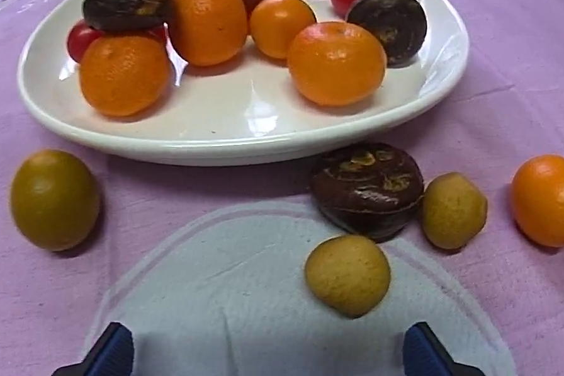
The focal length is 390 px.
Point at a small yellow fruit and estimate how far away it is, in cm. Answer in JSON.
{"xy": [347, 275], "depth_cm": 11.5}
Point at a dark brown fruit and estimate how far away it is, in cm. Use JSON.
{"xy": [367, 190], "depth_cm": 12.9}
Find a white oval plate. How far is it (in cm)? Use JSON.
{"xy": [446, 77], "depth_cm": 14.3}
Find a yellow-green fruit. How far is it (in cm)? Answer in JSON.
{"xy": [454, 210], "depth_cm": 12.4}
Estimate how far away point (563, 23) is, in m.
0.243
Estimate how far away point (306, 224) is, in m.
0.148
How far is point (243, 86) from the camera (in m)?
0.183
